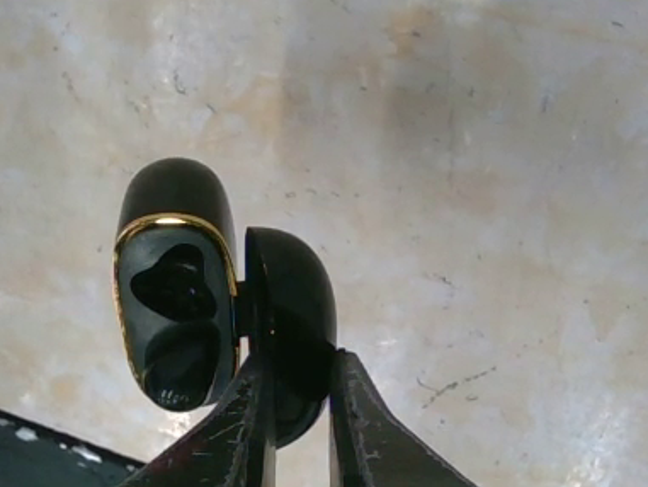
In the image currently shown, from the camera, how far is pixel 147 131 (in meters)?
0.236

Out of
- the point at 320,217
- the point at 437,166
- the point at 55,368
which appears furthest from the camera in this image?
the point at 55,368

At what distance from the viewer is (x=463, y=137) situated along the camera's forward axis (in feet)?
0.670

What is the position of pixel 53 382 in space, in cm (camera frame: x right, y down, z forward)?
(-11.6, 6.0, 31.4)

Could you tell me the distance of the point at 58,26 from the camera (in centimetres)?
22.7

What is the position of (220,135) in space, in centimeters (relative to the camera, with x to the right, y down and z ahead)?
(-3.2, -3.3, 22.8)

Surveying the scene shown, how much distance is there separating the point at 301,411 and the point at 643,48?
121 millimetres

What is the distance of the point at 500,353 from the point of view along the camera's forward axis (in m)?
0.236

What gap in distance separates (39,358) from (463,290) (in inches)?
7.29

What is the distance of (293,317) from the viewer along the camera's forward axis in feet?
0.429

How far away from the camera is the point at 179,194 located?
5.46 inches

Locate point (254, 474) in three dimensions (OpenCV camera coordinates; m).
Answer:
(-0.008, 0.027, 0.085)

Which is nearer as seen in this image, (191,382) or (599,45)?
(191,382)

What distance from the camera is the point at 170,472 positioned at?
8.4cm

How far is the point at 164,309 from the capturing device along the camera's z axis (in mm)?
140

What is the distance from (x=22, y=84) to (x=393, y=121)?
0.124 meters

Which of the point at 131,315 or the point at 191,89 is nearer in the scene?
the point at 131,315

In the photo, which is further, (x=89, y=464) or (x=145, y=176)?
(x=89, y=464)

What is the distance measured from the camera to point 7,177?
26.5cm

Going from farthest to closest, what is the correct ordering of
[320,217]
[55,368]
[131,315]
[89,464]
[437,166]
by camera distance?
[89,464], [55,368], [320,217], [437,166], [131,315]

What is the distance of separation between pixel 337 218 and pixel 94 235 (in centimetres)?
9.4

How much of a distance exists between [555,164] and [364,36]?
0.062 m

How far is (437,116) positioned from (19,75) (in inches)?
5.39
